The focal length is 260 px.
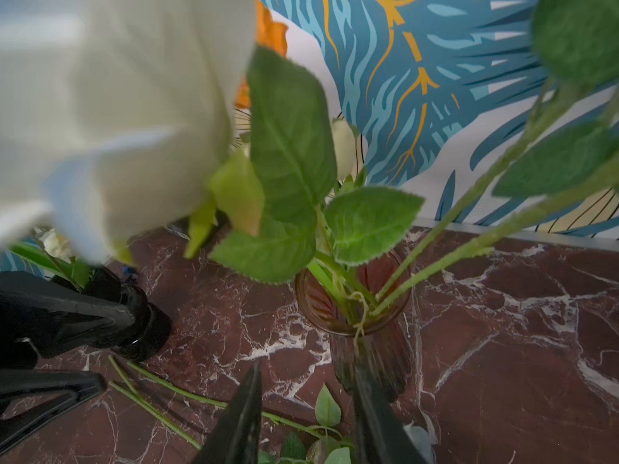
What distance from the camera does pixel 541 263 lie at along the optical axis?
0.412 m

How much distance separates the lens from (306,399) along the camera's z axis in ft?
1.225

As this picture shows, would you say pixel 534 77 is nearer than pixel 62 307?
No

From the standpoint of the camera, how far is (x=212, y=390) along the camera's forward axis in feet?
1.351

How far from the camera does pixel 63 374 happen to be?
14.3 centimetres

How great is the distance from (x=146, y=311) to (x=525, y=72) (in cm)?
66.3

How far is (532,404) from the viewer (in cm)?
31.2

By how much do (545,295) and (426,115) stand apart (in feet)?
0.987

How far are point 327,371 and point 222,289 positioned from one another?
26.6 cm

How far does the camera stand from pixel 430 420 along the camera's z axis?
325 millimetres

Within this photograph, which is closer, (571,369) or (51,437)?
(571,369)

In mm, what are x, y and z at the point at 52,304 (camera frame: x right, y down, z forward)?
(-172, 45, 171)

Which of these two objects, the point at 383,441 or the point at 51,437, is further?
the point at 51,437

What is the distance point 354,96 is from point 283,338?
0.396 m

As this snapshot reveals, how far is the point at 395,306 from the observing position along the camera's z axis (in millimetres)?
201

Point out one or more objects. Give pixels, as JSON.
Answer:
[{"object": "white bloom", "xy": [80, 121]}]

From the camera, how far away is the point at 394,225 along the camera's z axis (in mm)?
100

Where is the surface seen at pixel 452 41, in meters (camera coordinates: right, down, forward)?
(0.185, -0.231, 0.338)
